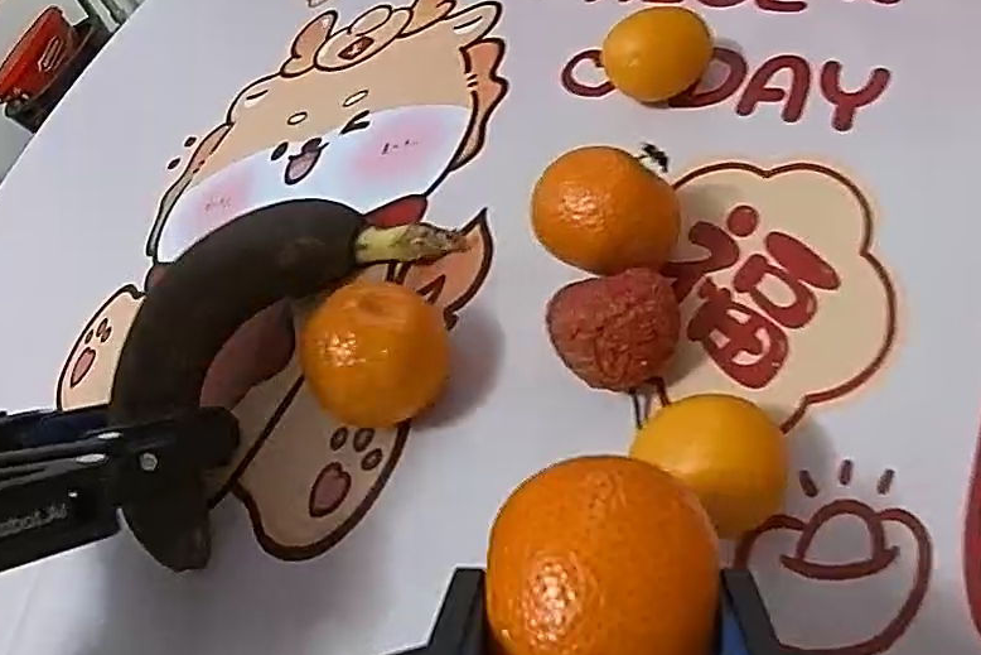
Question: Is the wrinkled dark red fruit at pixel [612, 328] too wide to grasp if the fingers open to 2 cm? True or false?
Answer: true

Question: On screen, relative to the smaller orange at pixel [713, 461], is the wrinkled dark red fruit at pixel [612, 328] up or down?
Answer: up

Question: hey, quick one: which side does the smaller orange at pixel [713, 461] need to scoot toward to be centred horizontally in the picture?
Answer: left

